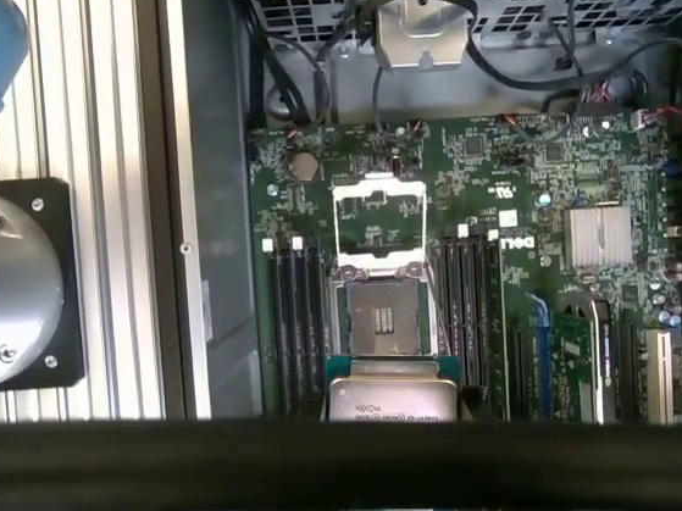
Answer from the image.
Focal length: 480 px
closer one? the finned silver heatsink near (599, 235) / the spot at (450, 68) The spot at (450, 68) is closer to the camera.
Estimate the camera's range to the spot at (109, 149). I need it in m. Its depth is about 0.375 m.
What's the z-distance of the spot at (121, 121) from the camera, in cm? The spot at (121, 121) sits about 37.5 cm away.
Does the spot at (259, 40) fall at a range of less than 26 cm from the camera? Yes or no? No.
